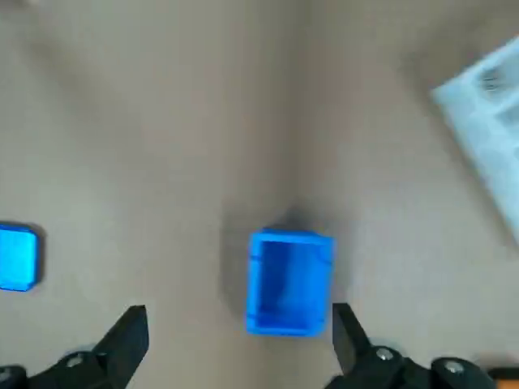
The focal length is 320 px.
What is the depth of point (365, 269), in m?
0.532
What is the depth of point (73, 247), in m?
0.525
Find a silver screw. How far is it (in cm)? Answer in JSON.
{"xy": [384, 354], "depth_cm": 9.5}
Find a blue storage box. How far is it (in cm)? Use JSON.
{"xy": [290, 262], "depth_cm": 52.7}
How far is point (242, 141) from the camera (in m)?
0.504
